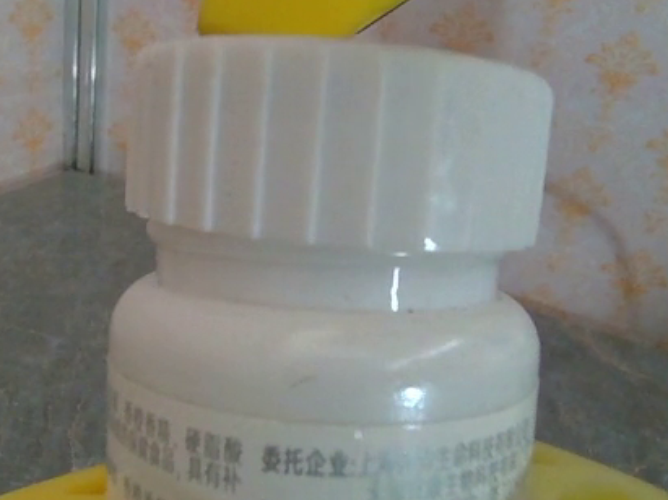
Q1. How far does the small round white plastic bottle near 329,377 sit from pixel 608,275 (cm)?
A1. 63.8 centimetres

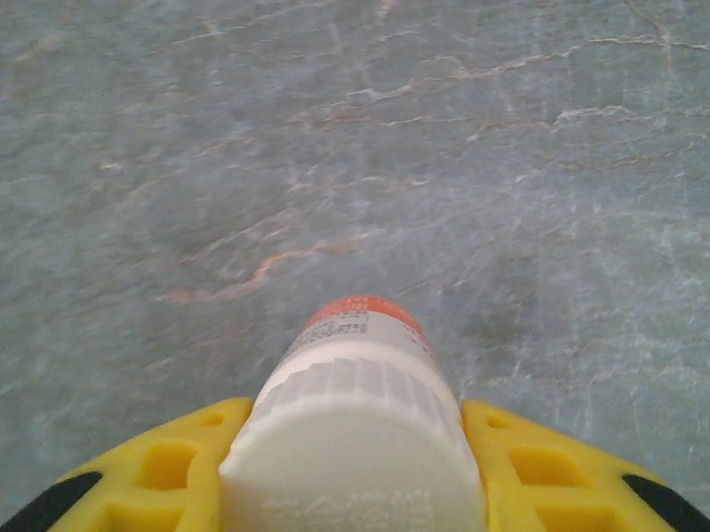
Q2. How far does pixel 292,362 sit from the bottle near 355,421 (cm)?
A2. 2.0 centimetres

